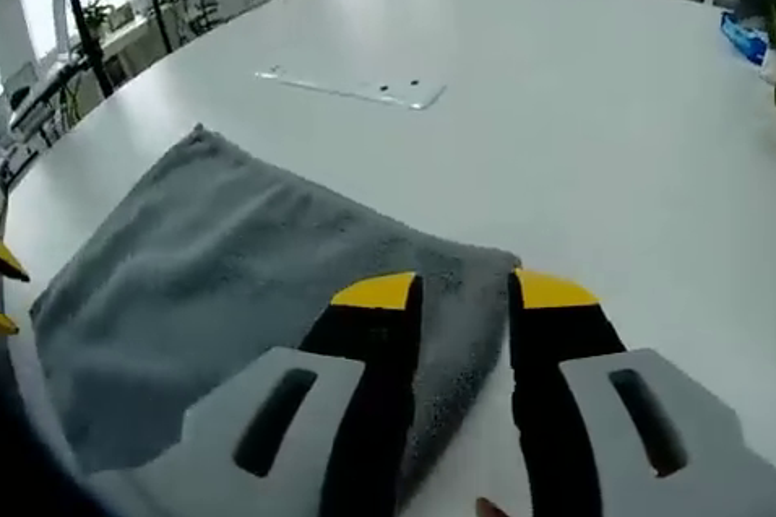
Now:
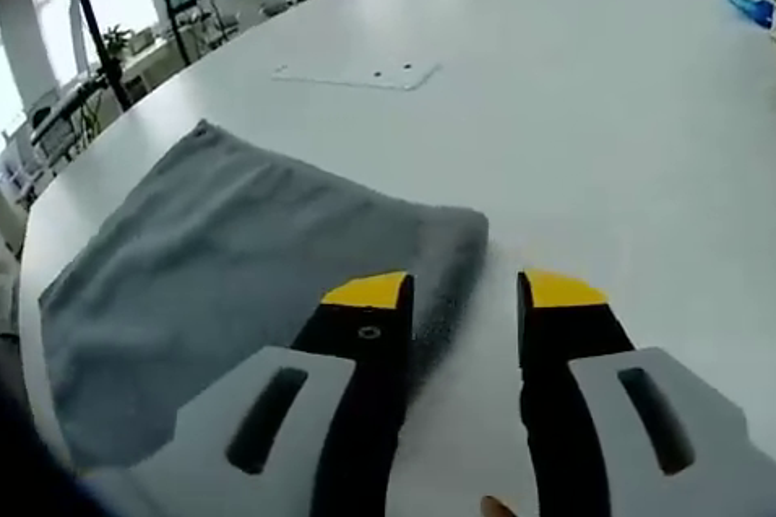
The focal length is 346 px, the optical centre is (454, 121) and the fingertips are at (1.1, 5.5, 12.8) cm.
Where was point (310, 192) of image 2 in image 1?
[335, 221]
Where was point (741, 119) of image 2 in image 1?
[730, 158]
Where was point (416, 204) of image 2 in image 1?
[447, 240]
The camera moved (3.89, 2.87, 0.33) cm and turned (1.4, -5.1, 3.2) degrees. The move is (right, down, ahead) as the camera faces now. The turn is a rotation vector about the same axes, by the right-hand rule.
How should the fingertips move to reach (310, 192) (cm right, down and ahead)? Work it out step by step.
Same point in image 1: (335, 221)
Lens distortion: small
With the camera's turn undone = (335, 221) rotated by (-1.4, 5.1, -3.2) degrees = (374, 233)
Parallax in x = 374 − 310 = 64 px
Pixels from centre = 374 − 454 = -80 px
Depth = (focal length × move right − pixels from centre × move ahead) ÷ parallax = (346 × 3.89 − (-80) × 0.33) ÷ 64 = (1345.94 − (-26.4)) ÷ 64 = 1372.34 ÷ 64 = 21.4 cm
Right of the camera ≈ -9.6 cm
Down from the camera ≈ 4.9 cm
Offset = (right, down, depth) − fingertips = (-9.6, 4.9, 21.4) − (1.1, 5.5, 12.8) = (-10.7, -0.6, 8.6) cm
Between the fingers? no
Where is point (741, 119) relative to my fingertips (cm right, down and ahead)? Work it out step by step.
Same point in image 1: (730, 158)
Lens distortion: too large to triangulate
Depth ≈ 20.4 cm
Right of the camera ≈ 22.8 cm
Down from the camera ≈ -0.1 cm
Offset = (right, down, depth) − fingertips = (22.8, -0.1, 20.4) − (1.1, 5.5, 12.8) = (21.7, -5.6, 7.6) cm
Between the fingers? no
